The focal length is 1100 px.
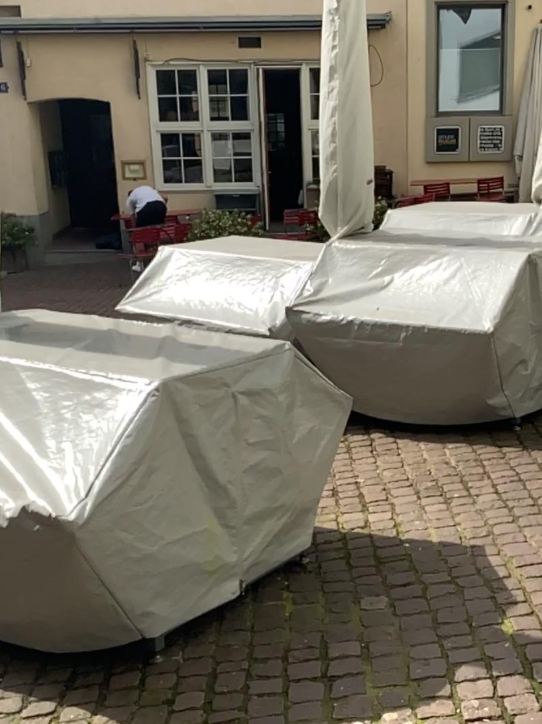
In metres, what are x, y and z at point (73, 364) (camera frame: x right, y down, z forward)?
(-0.62, 0.01, 3.53)

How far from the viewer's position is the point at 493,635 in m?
3.21

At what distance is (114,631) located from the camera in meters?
3.30

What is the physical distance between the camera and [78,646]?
3.36m

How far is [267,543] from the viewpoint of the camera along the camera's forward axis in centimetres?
374

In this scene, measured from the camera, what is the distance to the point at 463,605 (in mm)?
3460

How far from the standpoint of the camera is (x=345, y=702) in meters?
2.95

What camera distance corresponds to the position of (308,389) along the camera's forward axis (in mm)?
3838

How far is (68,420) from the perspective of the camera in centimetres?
337

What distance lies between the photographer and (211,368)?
3469 mm
